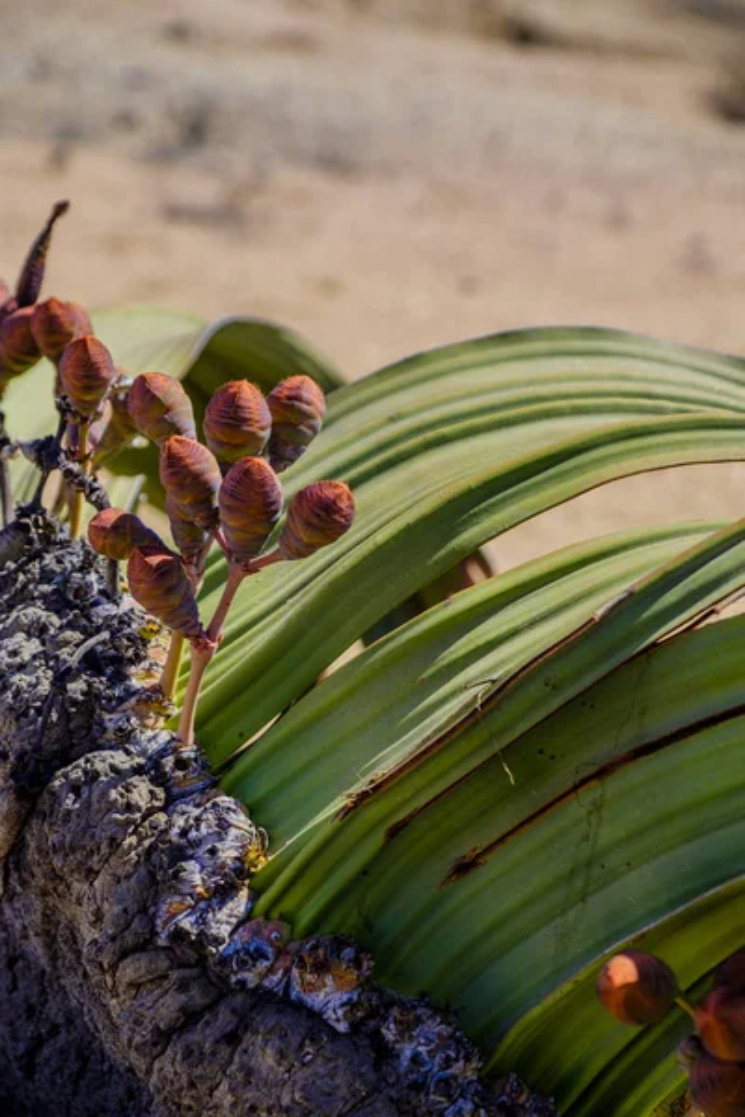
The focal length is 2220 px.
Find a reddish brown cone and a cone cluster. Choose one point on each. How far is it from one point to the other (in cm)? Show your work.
Reddish brown cone: pixel (248, 507), depth: about 65.5 cm
Cone cluster: pixel (218, 486), depth: about 67.2 cm
Difference in the image plane: about 1.2 cm
Depth difference = 67.2 - 65.5 = 1.7 cm
Distance = sqrt(difference in the image plane^2 + depth difference^2) = sqrt(1.2^2 + 1.7^2) = 2.1 cm
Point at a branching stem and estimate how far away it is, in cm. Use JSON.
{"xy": [207, 654], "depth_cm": 69.3}
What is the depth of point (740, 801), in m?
0.658
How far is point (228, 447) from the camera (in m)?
0.678
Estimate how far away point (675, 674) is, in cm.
67.7
